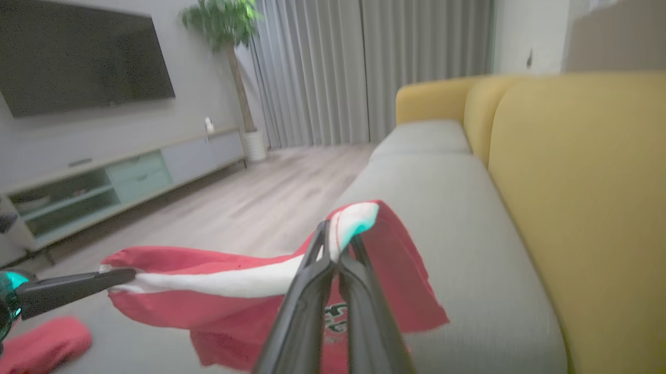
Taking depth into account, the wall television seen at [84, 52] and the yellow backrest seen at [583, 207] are 9.6 ft apart.
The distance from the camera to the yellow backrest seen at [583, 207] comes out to 1.4 ft.
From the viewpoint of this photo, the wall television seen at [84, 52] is 6.0 ft away.
